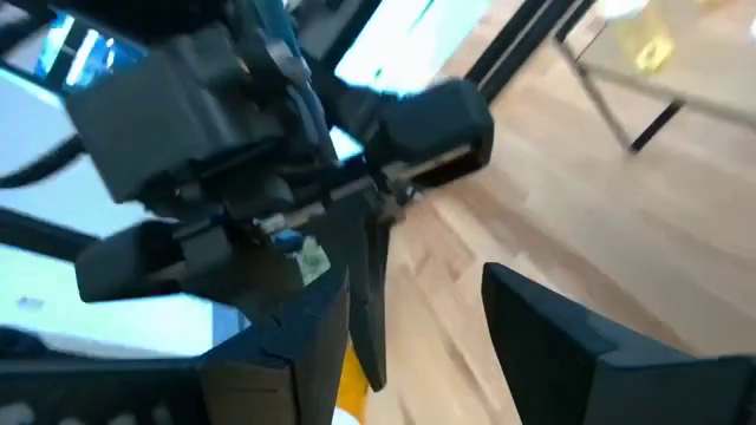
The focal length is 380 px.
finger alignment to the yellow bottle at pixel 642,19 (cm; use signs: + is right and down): [+17.5, -9.1]
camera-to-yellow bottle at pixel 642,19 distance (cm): 27.6
